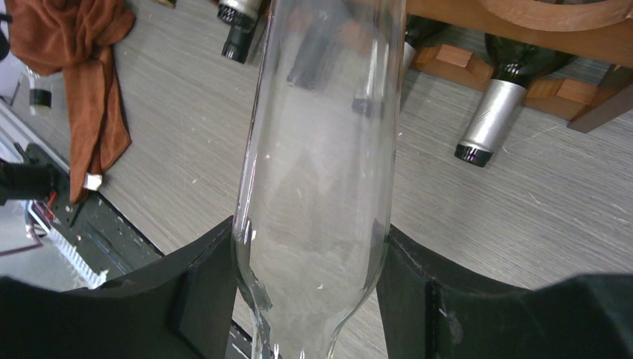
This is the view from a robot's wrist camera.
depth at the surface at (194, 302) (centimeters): 9
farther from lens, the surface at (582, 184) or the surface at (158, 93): surface at (158, 93)
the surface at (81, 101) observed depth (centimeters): 53
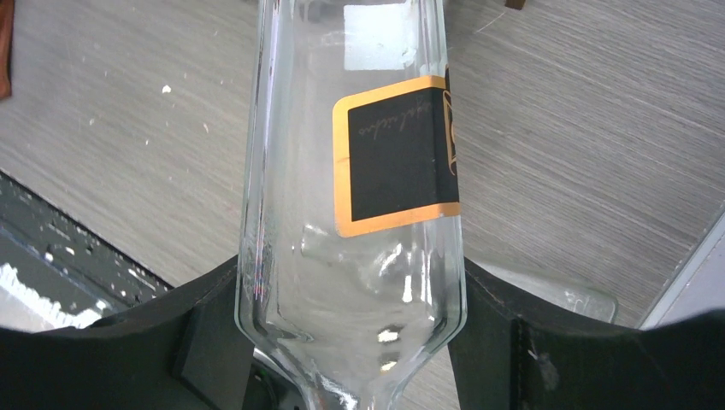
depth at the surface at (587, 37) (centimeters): 31
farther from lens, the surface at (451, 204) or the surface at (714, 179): surface at (714, 179)
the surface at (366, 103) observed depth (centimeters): 11
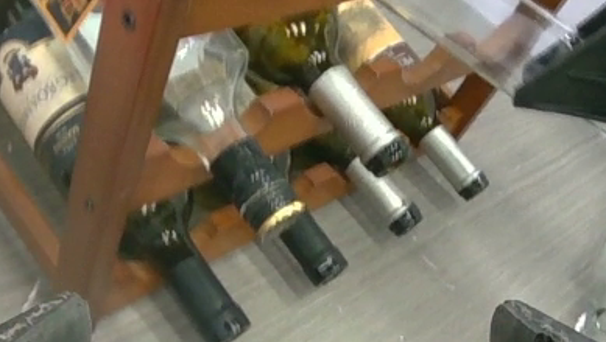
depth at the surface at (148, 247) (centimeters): 41
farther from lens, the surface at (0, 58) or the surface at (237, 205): surface at (0, 58)
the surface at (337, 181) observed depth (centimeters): 55
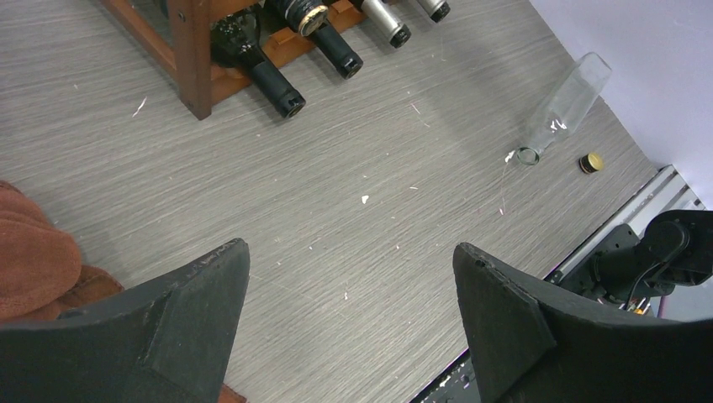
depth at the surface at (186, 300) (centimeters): 9
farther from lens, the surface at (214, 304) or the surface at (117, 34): surface at (117, 34)
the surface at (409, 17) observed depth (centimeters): 53
